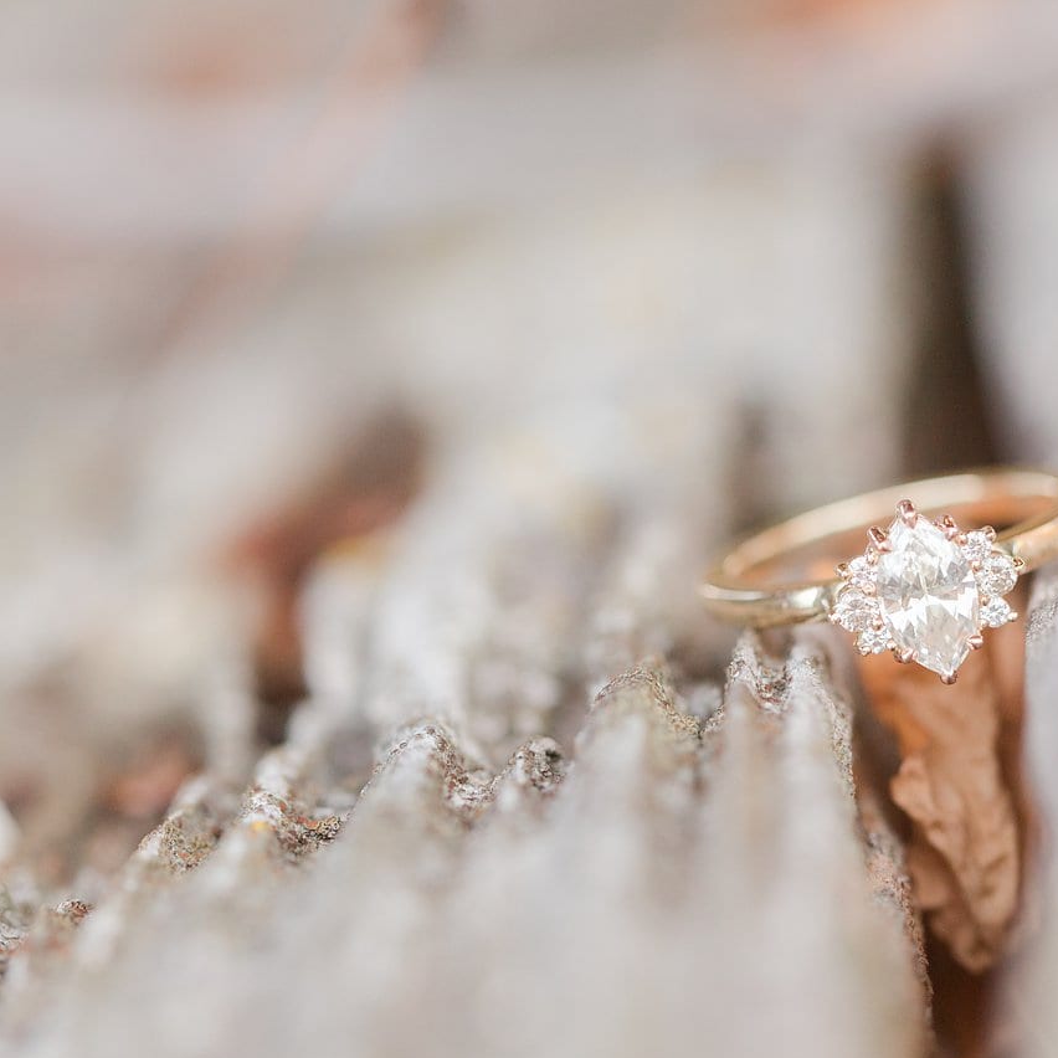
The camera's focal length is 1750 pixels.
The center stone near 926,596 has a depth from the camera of 8 centimeters.
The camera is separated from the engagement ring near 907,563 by 8 centimeters.
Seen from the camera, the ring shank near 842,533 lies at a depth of 10 centimeters.
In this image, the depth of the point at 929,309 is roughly 12 centimeters.
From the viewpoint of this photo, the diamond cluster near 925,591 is 8 centimeters away.
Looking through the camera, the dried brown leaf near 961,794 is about 8 centimeters away.
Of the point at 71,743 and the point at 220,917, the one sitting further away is the point at 71,743.
